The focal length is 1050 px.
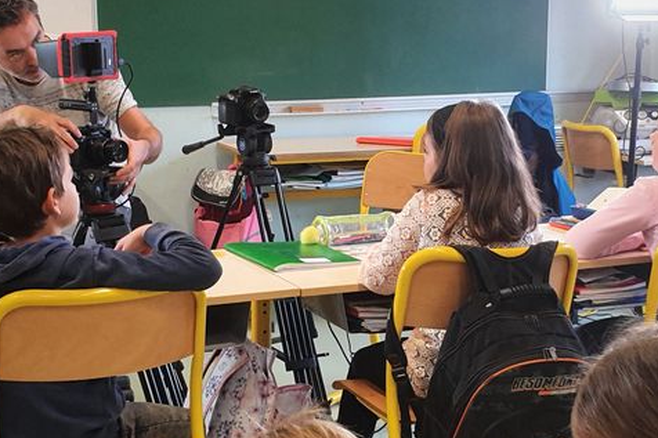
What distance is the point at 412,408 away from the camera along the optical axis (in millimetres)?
2345

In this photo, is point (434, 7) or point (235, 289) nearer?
point (235, 289)

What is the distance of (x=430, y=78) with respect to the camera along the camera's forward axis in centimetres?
556

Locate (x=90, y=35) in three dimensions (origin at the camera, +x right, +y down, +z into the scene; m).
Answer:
(-0.64, -0.50, 2.85)

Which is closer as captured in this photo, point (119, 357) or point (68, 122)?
point (119, 357)

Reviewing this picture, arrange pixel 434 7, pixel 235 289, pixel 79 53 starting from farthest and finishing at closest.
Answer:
pixel 434 7
pixel 79 53
pixel 235 289

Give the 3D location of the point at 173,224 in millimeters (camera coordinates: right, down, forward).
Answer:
(-760, 27, 5171)

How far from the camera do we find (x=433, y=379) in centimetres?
219

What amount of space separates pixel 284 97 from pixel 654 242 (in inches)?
113

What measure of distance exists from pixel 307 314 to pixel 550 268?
119 cm

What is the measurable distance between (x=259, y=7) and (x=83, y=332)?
3.43m

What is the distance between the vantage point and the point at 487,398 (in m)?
2.09

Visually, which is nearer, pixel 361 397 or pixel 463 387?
pixel 463 387

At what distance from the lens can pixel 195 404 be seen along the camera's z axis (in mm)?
2202

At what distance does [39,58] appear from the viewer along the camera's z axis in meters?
2.99

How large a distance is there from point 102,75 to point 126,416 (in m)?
1.08

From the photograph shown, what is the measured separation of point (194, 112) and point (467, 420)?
328 cm

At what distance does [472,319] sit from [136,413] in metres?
0.72

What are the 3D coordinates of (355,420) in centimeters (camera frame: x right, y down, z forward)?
(7, 51, 268)

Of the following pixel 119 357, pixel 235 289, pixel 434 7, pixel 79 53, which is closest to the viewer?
pixel 119 357

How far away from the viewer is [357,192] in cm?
525

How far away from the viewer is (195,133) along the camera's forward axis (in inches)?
201

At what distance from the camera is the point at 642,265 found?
9.48 ft
